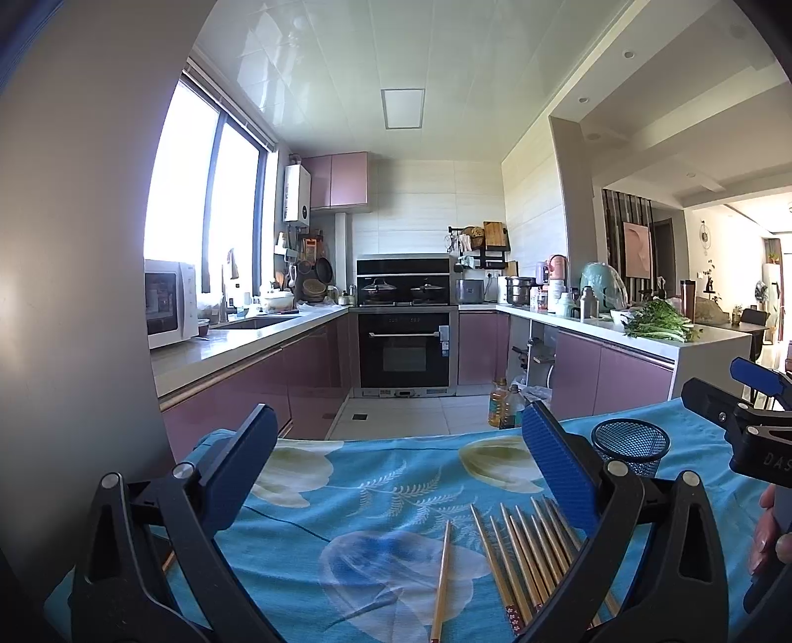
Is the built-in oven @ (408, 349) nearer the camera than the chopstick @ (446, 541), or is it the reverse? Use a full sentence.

Looking at the built-in oven @ (408, 349) and the chopstick @ (446, 541), what sits nearer the lens is the chopstick.

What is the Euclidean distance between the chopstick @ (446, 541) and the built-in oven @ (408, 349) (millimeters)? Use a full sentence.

Taking depth into account, the chopstick @ (446, 541) and the built-in oven @ (408, 349) are 2335 millimeters apart.

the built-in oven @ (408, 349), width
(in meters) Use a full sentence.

Side to side, the width of the built-in oven @ (408, 349) is about 0.849 meters.

